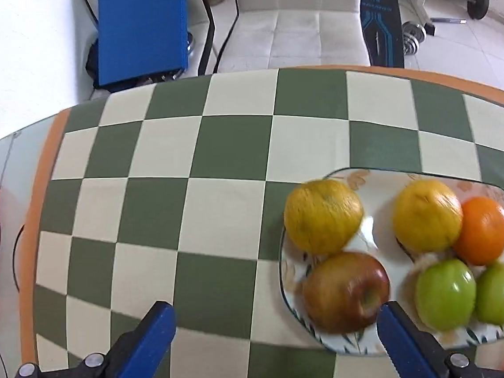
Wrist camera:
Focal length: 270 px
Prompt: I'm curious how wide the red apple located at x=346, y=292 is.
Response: Probably around 6.3 centimeters.

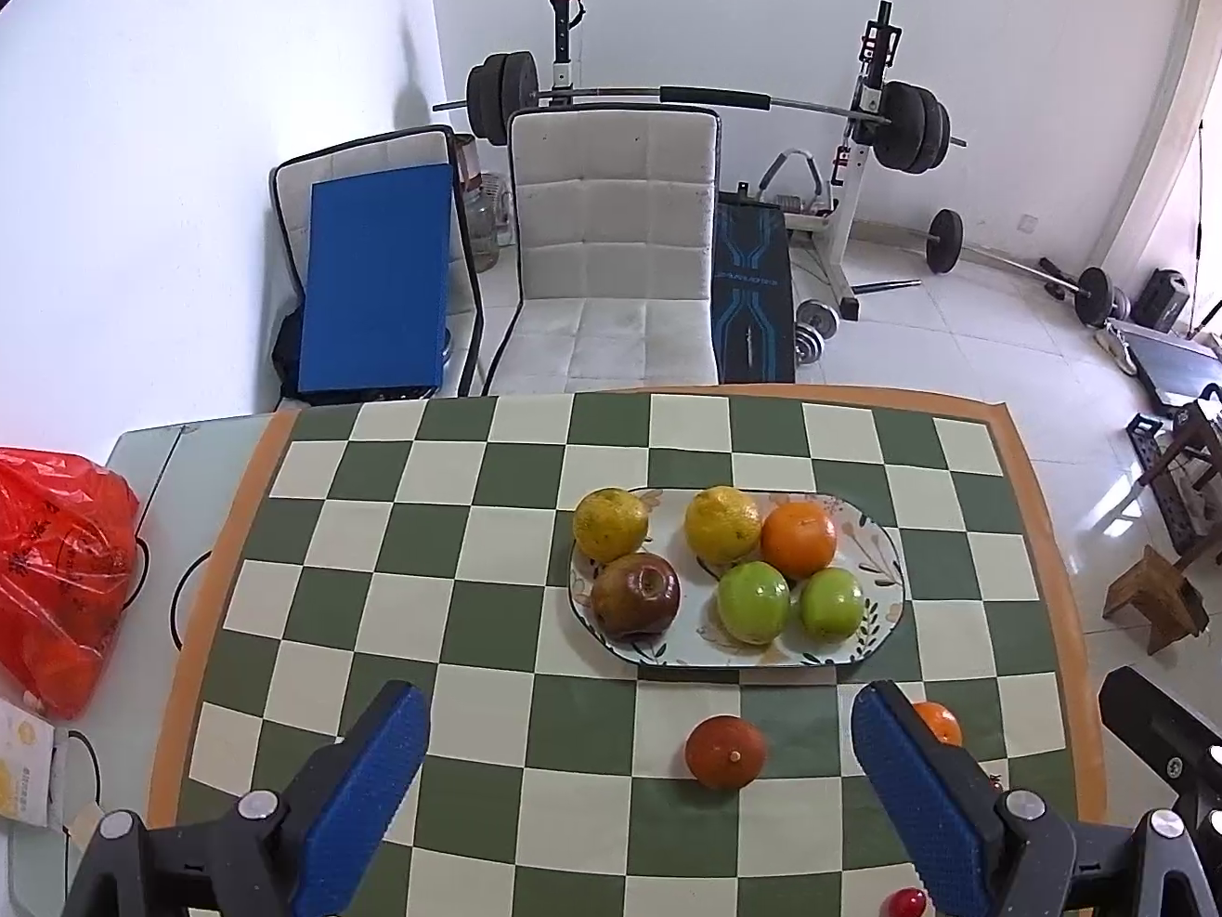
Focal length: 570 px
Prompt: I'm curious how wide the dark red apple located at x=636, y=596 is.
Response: Probably around 6.8 centimeters.

